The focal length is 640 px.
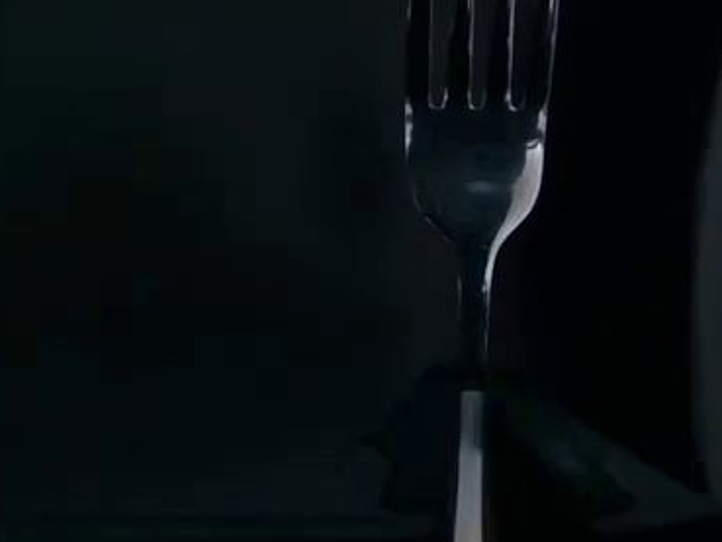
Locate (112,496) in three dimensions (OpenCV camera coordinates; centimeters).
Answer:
(-4.7, 4.3, 12.4)

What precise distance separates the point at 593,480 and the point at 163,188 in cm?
9.0

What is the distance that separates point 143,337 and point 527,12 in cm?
8.9

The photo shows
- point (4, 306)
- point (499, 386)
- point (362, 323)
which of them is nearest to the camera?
point (499, 386)

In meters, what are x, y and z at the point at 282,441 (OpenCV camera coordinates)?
(-0.016, 0.036, 0.134)

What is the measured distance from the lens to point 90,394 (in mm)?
120

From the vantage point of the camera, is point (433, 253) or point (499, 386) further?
point (433, 253)

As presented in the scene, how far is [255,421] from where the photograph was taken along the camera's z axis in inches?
5.16

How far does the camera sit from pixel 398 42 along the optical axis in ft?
0.424

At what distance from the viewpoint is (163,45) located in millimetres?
116

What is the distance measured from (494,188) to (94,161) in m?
0.069

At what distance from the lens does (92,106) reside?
114mm

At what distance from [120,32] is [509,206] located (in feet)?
0.239

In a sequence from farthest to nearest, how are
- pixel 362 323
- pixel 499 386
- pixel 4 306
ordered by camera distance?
pixel 362 323, pixel 4 306, pixel 499 386

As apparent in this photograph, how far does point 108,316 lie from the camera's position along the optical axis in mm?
119

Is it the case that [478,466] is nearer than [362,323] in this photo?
Yes

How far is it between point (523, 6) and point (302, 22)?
0.044 m

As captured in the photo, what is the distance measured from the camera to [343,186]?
0.130m

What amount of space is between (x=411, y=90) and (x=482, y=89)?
0.45 inches

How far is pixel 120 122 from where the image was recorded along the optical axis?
115 millimetres

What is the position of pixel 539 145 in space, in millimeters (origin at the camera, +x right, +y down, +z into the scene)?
(29, -21, 102)

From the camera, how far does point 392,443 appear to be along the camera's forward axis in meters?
0.074
